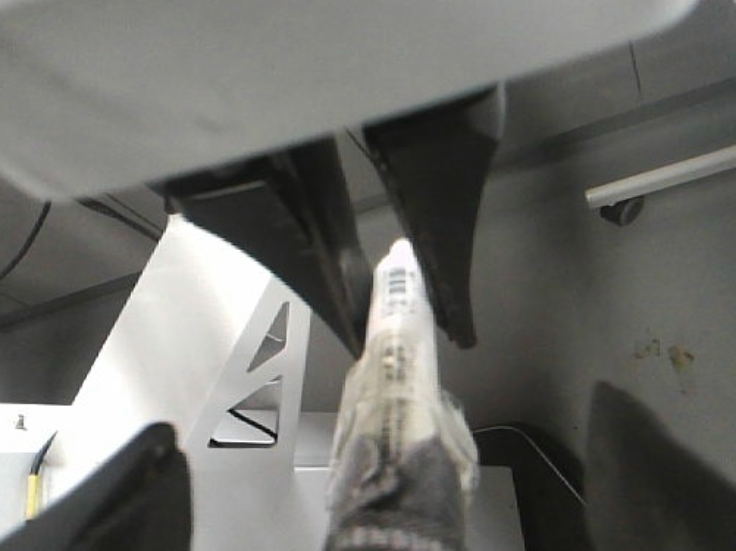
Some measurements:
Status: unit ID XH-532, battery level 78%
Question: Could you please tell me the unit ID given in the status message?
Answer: XH-532

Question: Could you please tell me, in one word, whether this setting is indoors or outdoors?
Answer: Indoors

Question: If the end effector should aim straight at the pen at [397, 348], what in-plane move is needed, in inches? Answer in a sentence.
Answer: Move 0.0 in right and 0.2 in up.

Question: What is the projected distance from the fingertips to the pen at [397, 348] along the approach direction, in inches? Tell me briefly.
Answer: Close to 1.3 in.

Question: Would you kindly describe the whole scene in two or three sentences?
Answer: Two dark gripper fingers reach down from a pale housing towards an upright white, tube-like object with dark printed markings. A white bracket with triangular cutouts stands to the left, and a plain grey wall with a few brownish stains is on the right. Some blurry dark shapes appear in the lower corners.

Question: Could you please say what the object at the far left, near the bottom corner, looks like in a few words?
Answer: A yellow pen-like tool with a dark tip

